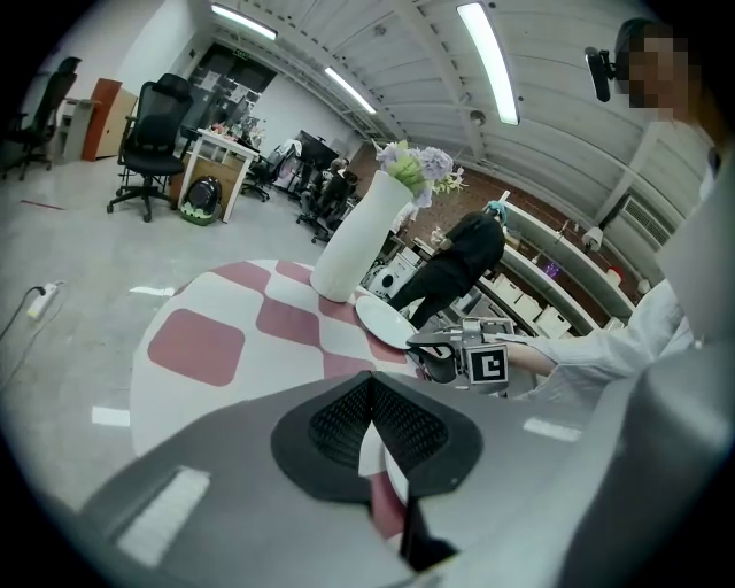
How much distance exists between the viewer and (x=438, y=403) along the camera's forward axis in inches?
2.74

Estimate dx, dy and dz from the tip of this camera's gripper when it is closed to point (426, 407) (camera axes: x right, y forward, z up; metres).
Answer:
(0.019, -0.041, -0.001)

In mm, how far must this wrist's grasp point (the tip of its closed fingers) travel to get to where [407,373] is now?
194

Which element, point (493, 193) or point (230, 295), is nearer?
point (230, 295)

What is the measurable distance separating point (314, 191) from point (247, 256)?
2.030 m

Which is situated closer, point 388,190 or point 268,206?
point 388,190

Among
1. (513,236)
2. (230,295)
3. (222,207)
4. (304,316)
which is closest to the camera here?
(230,295)

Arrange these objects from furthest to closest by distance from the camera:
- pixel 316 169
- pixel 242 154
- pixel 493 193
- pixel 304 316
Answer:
pixel 316 169 → pixel 493 193 → pixel 242 154 → pixel 304 316

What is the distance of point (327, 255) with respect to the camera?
0.967 feet

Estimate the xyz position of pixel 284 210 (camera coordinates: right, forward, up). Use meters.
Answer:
(-1.539, 2.830, 1.452)

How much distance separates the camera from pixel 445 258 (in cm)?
114.6

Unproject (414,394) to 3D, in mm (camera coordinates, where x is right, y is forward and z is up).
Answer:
(23, 77, -52)

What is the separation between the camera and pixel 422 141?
10.284 feet

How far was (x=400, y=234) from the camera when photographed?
2906 millimetres

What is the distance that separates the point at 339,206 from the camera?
7.967 ft

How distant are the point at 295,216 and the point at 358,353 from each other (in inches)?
132.32

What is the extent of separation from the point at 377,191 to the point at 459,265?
3.443 ft

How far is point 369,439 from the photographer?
0.145m

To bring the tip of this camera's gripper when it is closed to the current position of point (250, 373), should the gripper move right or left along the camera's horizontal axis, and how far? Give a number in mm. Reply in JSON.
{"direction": "left", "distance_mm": 117}

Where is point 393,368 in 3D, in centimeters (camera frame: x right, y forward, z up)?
(4.0, 26.6, -12.7)

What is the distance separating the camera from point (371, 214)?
0.265 metres

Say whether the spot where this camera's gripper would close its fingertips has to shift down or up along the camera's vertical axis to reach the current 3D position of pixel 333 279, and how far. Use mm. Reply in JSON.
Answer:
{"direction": "up", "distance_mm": 72}

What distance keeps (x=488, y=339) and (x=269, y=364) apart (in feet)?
0.950

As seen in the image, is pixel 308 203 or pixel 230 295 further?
pixel 308 203

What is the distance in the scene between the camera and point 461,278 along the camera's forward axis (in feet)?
3.619

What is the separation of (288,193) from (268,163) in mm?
1985

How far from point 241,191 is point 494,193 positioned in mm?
4011
